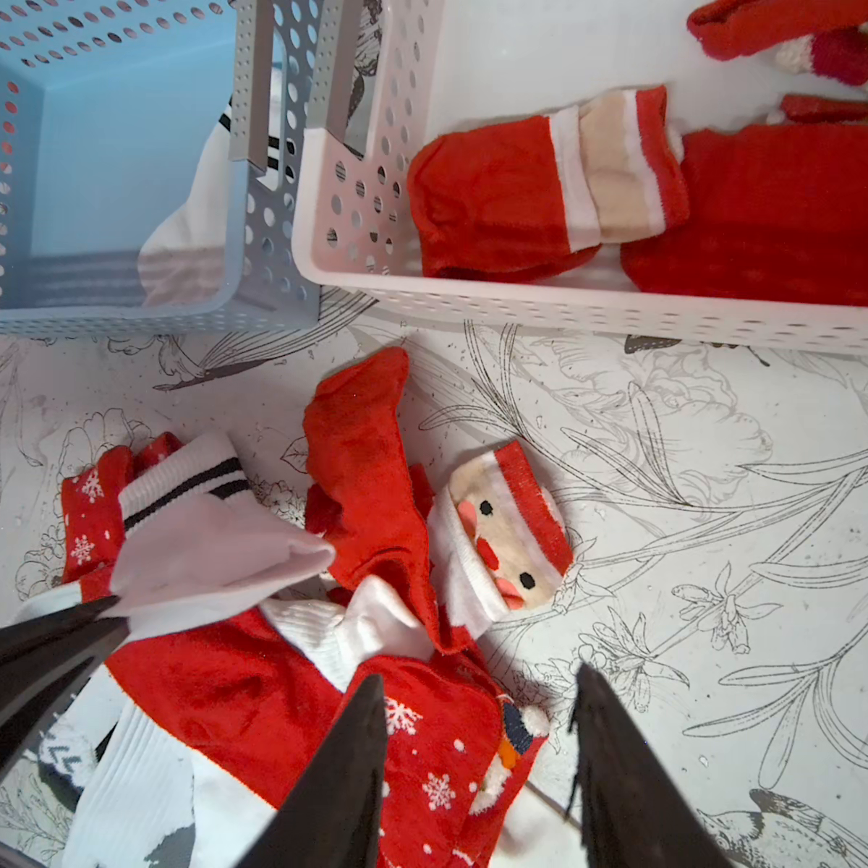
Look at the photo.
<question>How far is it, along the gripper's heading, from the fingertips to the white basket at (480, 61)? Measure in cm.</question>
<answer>The approach depth from the fingertips to the white basket at (480, 61) is about 27.7cm.</answer>
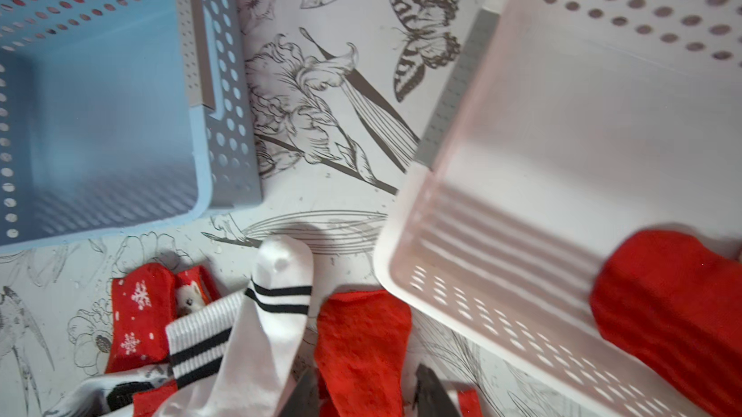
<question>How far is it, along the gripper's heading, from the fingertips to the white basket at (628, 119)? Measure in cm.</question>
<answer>The approach depth from the fingertips to the white basket at (628, 119) is about 15.2cm.</answer>
